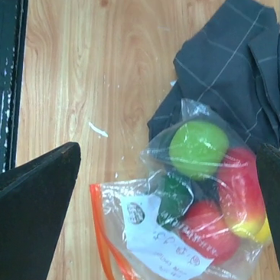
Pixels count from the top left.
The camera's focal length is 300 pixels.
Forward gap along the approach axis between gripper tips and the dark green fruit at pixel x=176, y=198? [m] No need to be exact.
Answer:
~0.06 metres
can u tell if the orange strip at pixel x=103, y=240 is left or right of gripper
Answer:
Left
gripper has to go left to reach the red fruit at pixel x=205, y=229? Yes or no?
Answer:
No
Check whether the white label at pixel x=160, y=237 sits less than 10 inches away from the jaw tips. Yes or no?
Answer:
Yes
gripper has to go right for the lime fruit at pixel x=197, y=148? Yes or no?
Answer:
Yes
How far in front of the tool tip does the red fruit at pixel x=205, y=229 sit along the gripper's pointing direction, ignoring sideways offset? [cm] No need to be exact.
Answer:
~3 centimetres
